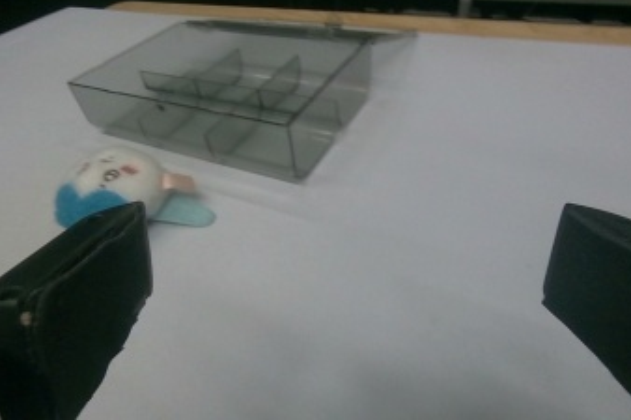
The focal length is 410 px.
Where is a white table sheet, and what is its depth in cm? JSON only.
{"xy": [342, 307], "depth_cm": 18.0}
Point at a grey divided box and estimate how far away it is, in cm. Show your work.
Position in the image: (236, 94)
Opposite edges: (71, 91), (360, 106)
Size in the image = √((360 - 71)² + (106 - 91)²) = 289 px
Actual size ≈ 20.4 cm
Depth = focal length · actual size / size in the image = 410 · 20.4 / 289 = 28.9 cm
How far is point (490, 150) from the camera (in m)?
0.252
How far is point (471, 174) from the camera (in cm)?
23.6
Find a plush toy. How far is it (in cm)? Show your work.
Position in the image: (120, 178)
Opposite edges: (60, 187), (192, 185)
Size in the image = √((192 - 60)² + (187 - 185)²) = 132 px
Actual size ≈ 7.1 cm
Depth = focal length · actual size / size in the image = 410 · 7.1 / 132 = 22.1 cm
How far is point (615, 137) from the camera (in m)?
0.248
